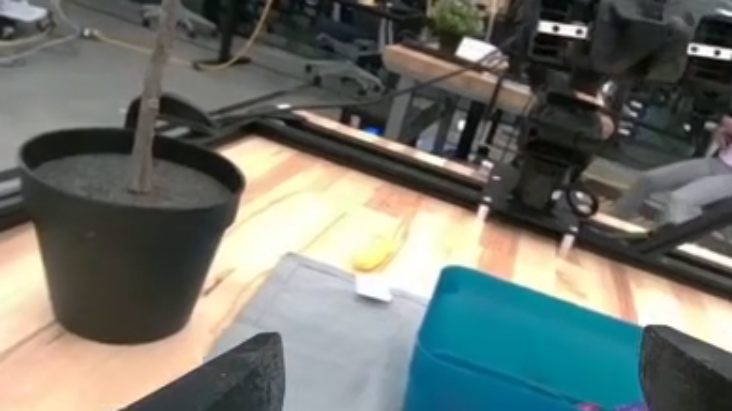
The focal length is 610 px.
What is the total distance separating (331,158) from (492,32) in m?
1.70

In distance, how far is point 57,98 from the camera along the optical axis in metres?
3.12

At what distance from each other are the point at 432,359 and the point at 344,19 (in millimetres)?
4008

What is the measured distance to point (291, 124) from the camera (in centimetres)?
84.3

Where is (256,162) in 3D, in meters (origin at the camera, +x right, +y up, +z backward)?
(-0.125, 0.048, -0.714)

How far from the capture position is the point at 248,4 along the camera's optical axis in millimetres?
4270

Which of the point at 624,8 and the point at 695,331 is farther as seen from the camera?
the point at 695,331

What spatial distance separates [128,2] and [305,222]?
4.87m

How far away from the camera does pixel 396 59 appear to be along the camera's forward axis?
2.03 m

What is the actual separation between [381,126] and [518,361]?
2281 millimetres

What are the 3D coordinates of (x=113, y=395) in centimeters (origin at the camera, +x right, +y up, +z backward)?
(-13.5, -10.2, -32.7)

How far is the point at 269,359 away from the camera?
96mm

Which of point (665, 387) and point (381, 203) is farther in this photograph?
point (381, 203)

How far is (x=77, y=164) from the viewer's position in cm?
37.8

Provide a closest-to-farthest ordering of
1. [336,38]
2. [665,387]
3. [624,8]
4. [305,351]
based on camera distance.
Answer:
[665,387] → [305,351] → [624,8] → [336,38]

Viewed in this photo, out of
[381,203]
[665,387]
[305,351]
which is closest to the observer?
[665,387]

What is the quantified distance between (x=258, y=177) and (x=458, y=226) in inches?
9.03

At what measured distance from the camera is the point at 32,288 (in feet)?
1.29

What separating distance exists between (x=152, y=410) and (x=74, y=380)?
29.4 centimetres

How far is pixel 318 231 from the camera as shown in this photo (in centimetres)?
58.2

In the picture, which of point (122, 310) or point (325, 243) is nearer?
point (122, 310)

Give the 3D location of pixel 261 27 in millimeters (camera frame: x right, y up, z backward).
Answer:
(-697, 1198, -4254)

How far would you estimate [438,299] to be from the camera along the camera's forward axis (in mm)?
407
